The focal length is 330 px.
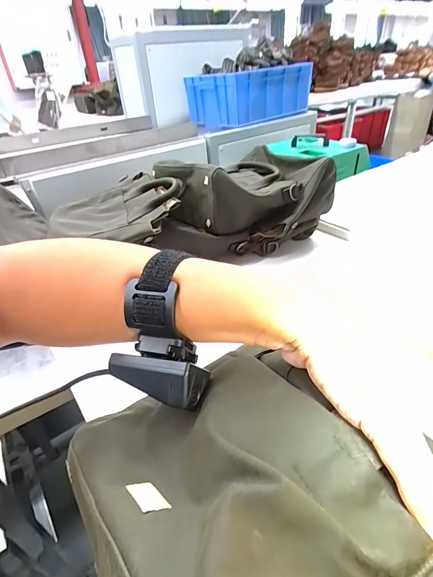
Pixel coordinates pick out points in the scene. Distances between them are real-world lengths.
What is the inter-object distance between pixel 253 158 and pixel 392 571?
0.774 m

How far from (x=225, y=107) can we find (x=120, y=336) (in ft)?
4.712

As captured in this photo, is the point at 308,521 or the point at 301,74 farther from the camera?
the point at 301,74

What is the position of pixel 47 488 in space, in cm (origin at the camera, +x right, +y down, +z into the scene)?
(-56.1, 66.7, 108.2)

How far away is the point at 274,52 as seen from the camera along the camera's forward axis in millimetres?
1468

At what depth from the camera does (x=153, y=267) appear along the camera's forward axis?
0.696 ft

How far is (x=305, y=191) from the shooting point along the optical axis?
0.616 metres

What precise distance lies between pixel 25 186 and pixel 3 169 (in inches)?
3.02

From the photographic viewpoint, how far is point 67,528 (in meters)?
1.012

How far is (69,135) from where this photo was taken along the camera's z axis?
1.451 metres

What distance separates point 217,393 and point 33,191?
1036 millimetres

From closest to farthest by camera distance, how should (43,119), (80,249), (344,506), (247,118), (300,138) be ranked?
(344,506)
(80,249)
(300,138)
(247,118)
(43,119)

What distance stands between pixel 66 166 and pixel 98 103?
1576 millimetres

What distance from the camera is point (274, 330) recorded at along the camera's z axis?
190 millimetres

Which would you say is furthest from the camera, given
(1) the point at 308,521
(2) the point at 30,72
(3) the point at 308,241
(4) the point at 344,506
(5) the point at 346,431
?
(2) the point at 30,72

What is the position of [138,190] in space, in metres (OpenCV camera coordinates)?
(-0.153, -0.192, 0.639)

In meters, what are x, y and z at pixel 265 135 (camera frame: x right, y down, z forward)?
(0.233, -0.721, 1.534)

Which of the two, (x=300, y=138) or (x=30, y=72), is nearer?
(x=300, y=138)

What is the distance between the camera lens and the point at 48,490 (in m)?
1.068

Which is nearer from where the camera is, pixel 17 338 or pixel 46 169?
pixel 17 338

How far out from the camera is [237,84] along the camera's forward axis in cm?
135.6

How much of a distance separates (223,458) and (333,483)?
0.193 feet

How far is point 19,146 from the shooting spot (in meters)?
1.307
